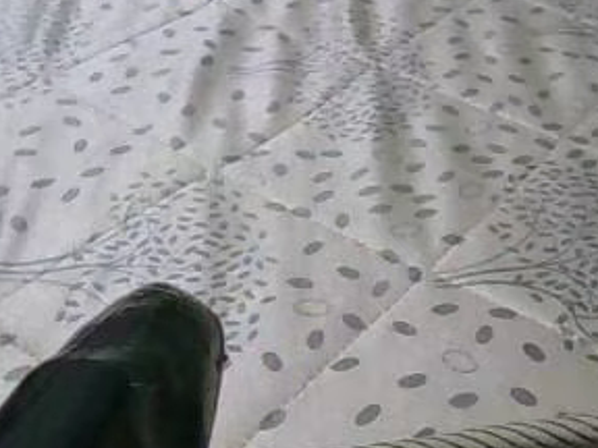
<question>i need the depth for the point at (x=518, y=361)
(in cm) Answer in JSON.</question>
<answer>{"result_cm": 26}</answer>
<question>For this photo, is the point at (x=395, y=297) or the point at (x=156, y=57) closer to the camera? Answer in JSON.</question>
<answer>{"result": "point at (x=395, y=297)"}</answer>
<question>depth from camera for the point at (x=426, y=140)
(in cm) Answer in JSON.</question>
<answer>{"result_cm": 35}</answer>
<question>How far is the point at (x=129, y=11) from where the picture was taken in cm? Answer in JSON.</question>
<answer>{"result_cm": 43}</answer>
<question>How much distance separates the camera from the point at (x=104, y=108) in cm? Answer in JSON.</question>
<answer>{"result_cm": 37}</answer>
<question>I want to know how far the point at (x=316, y=7) is from the camera. (in cm) Answer in JSON.</question>
<answer>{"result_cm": 44}</answer>
<question>What distance is there between the point at (x=395, y=297) and the point at (x=426, y=140) in cm? Answer in JSON.</question>
<answer>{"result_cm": 9}</answer>
